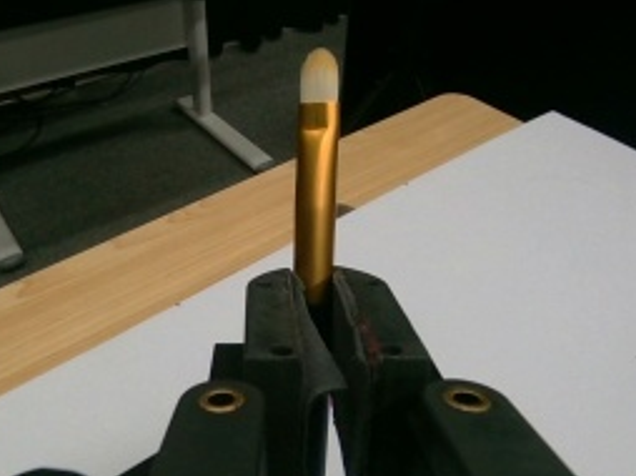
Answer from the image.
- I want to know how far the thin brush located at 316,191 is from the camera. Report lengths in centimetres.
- Roughly 10.1 centimetres.
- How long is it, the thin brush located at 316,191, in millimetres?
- I make the thin brush located at 316,191 about 48 millimetres.
